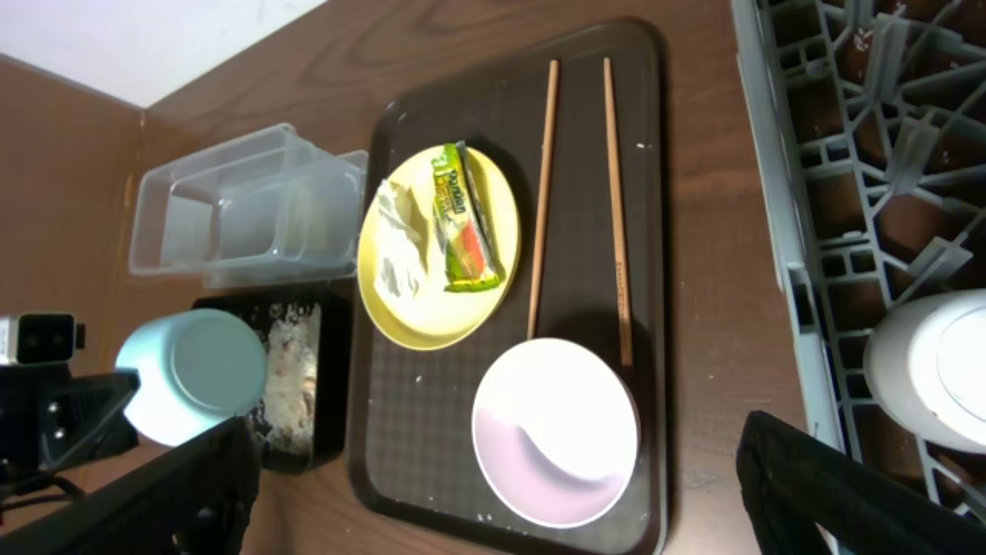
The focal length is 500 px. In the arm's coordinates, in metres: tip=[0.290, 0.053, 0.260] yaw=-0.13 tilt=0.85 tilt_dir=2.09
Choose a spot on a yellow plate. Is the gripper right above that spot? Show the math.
Yellow plate: pixel (429, 322)
Going straight down, the gripper lands at: (731, 406)
Gap right in the image ~ -0.245 m
Gap up in the image ~ 0.068 m
Image right, in the arm's axes = (cos(yaw), sin(yaw)) = (cos(-0.13), sin(-0.13)) = (0.992, -0.130)
Image up, in the arm's axes = (-sin(yaw), cos(yaw)) = (0.130, 0.992)
Move = gap right * image right + gap up * image up = -0.245 * (0.992, -0.130) + 0.068 * (0.130, 0.992) = (-0.234, 0.099) m
New position = tip + move = (0.290, 0.053) + (-0.234, 0.099) = (0.056, 0.152) m
Length of the move = sqrt((-0.234)**2 + 0.099**2) = 0.254 m
Lined up (within 0.02 m)? 0.254 >= 0.02, so no
